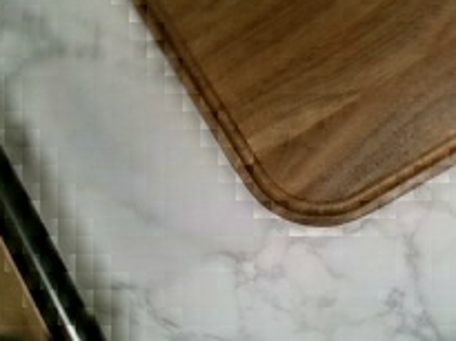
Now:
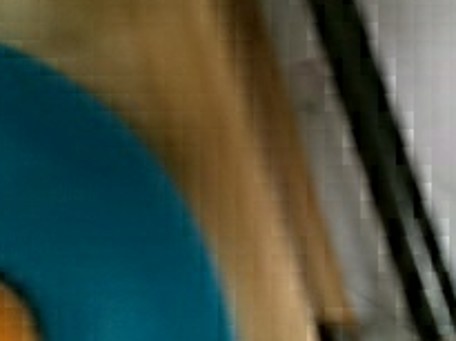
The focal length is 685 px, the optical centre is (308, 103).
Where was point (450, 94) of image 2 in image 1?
[114, 131]
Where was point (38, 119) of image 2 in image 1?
out of view
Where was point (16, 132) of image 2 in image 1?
out of view
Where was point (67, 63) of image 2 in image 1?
out of view
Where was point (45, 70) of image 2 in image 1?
out of view
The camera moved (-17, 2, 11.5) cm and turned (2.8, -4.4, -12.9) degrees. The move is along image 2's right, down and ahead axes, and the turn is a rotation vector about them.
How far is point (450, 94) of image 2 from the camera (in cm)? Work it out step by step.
In image 1: (114, 131)
Lens distortion: small
With the camera's turn undone = (114, 131) rotated by (-2.8, 4.4, 12.9) degrees = (164, 126)
Disparity in x = 164 - 450 = -286 px
Pixels from centre = 164 - 308 = -144 px
Depth = (focal length * move right - pixels from centre * move ahead) / disparity = (685 * (-17) - (-144) * 11.5) / (-286) = (-11645 - (-1656)) / (-286) = -9989 / (-286) = 34.9 cm
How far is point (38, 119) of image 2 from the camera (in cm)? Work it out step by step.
In image 1: out of view, so can't triangulate
Depth ≈ 22.1 cm
